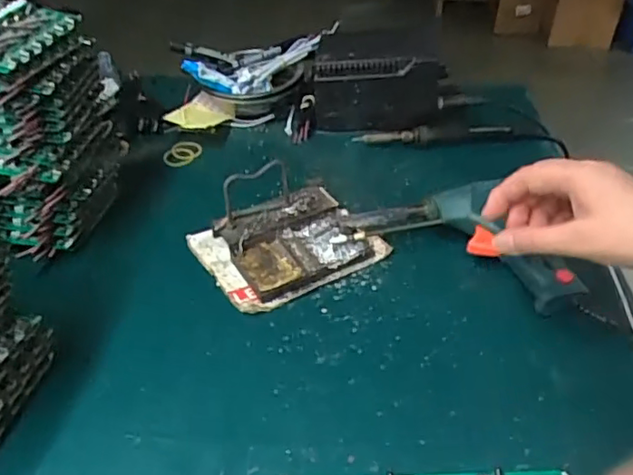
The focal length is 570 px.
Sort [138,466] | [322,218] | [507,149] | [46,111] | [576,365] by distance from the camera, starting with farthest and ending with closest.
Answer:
[507,149]
[322,218]
[46,111]
[576,365]
[138,466]

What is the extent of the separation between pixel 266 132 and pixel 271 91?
0.053m

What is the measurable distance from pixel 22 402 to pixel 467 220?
372mm

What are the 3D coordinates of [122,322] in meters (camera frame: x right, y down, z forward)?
(-0.156, 0.068, 0.463)

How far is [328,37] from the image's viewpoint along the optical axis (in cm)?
72.5

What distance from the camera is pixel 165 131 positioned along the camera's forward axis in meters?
0.671

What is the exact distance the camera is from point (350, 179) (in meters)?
0.606

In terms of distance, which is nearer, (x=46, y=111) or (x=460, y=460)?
(x=460, y=460)

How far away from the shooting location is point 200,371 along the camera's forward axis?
1.358ft

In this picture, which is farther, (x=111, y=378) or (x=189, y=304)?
(x=189, y=304)

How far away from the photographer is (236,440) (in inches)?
14.50

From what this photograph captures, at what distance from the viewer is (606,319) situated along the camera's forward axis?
42.2 cm

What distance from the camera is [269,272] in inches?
18.84

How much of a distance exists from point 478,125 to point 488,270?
0.728 feet

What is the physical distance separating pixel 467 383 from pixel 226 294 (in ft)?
0.661

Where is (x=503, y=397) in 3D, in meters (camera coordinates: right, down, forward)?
(0.128, 0.109, 0.391)

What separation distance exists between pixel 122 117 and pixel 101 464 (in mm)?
455

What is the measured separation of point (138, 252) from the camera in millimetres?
531

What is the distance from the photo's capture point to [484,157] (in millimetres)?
648

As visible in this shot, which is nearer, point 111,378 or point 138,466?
point 138,466

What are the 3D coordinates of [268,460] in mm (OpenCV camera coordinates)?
(-30, 139, 357)

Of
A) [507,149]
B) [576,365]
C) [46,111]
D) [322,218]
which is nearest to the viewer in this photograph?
[576,365]

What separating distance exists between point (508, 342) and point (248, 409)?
0.196 metres
